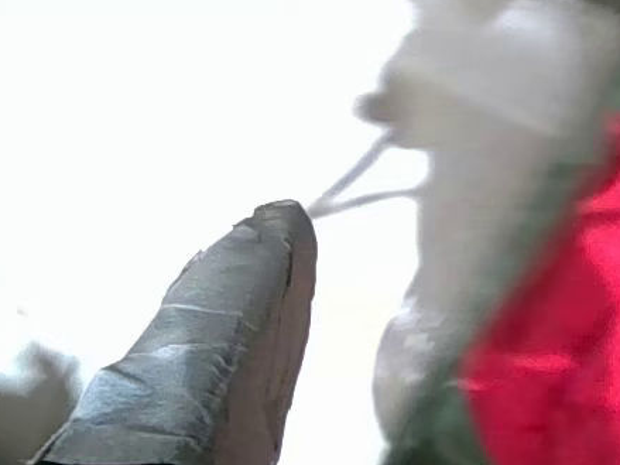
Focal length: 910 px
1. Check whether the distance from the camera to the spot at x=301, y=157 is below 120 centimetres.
yes
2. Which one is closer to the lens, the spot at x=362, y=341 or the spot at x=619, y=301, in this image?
spot at x=619, y=301
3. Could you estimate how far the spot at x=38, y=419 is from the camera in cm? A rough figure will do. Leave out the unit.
67
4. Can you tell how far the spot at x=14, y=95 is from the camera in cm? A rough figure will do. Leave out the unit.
65
